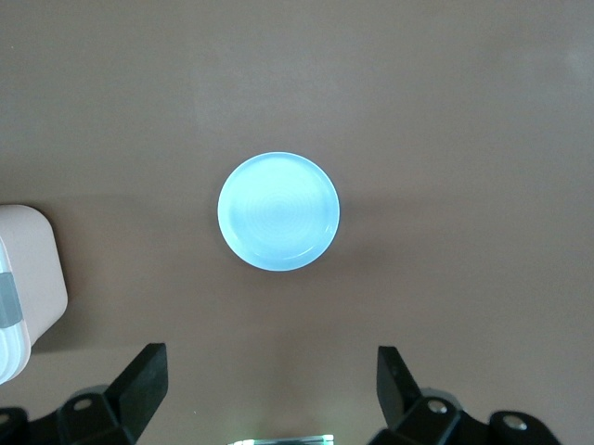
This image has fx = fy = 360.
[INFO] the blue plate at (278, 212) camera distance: 56cm
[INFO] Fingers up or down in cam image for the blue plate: up
